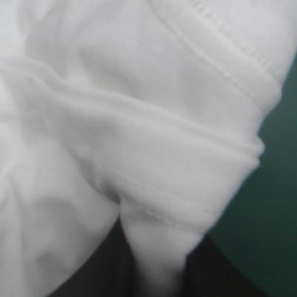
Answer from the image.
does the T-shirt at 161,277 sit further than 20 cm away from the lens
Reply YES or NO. NO.
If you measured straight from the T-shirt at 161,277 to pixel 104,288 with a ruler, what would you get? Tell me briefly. Close to 2.5 cm.
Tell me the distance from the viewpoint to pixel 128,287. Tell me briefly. I'd estimate 8.3 cm.
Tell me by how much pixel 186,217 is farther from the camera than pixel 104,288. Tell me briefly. Pixel 186,217 is 2.4 cm farther back.
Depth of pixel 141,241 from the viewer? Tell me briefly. The depth is 10.0 cm.
